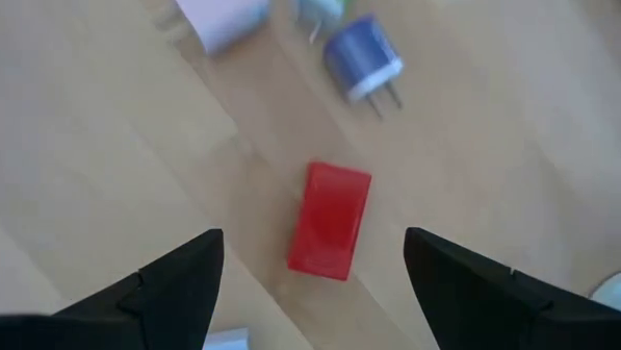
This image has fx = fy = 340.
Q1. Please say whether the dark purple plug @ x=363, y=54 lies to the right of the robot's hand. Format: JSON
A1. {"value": true}

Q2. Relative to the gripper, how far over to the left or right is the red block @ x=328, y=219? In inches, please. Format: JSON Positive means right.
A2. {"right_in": 0.5}

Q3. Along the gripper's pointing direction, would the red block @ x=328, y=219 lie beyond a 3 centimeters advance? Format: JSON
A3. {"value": true}

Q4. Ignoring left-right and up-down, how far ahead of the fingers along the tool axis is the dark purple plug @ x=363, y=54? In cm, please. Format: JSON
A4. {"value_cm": 9.0}

